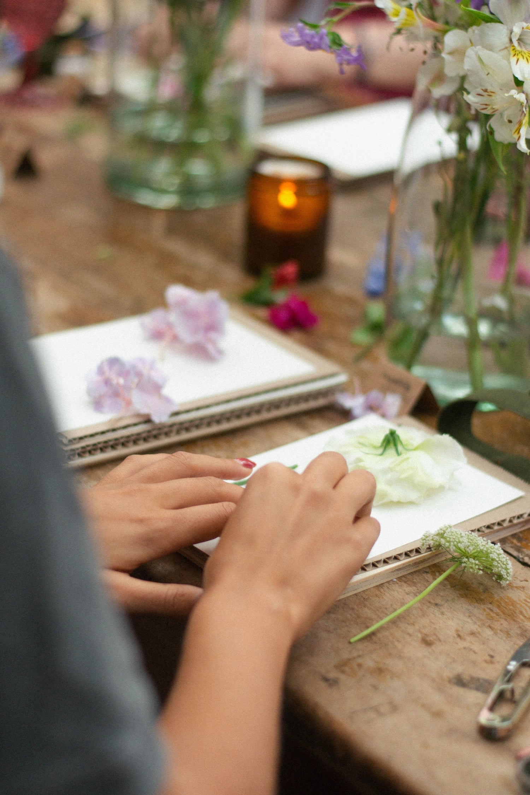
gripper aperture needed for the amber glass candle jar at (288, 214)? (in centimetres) 6.7
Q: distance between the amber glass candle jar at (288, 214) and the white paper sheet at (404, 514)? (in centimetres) 40.8
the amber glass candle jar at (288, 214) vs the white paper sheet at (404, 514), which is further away amber glass candle jar
